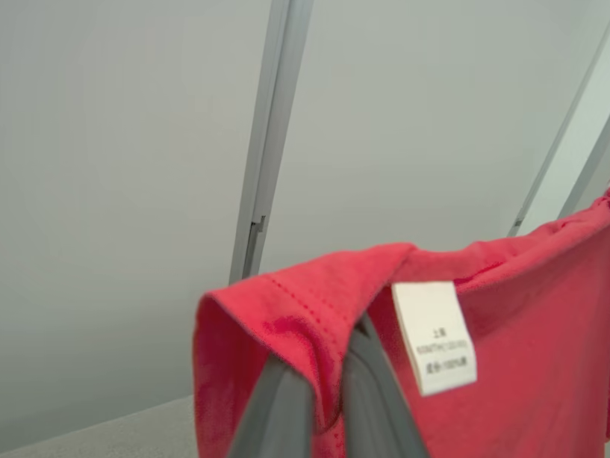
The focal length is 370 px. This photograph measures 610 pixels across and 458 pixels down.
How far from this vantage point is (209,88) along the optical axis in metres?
0.566

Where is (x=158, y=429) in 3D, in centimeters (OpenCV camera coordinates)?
(-16.8, 22.9, 41.1)

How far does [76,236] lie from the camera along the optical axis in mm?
536

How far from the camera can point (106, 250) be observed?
1.868ft

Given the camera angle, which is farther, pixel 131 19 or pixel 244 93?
pixel 244 93

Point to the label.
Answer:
[434,335]

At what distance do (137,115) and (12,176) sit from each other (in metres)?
0.169

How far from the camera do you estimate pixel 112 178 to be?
536 mm

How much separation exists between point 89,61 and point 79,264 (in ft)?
0.913

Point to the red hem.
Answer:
(272, 305)

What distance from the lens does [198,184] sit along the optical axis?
61.6 cm

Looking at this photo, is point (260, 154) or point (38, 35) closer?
point (38, 35)

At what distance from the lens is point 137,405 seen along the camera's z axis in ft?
2.309

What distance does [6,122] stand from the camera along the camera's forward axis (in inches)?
17.46

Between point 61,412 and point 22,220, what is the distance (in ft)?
1.159

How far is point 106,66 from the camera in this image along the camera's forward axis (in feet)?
1.574

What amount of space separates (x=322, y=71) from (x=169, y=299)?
48.6cm

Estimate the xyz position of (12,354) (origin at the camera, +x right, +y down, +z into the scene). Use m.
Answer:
(-0.432, 0.185, 0.542)
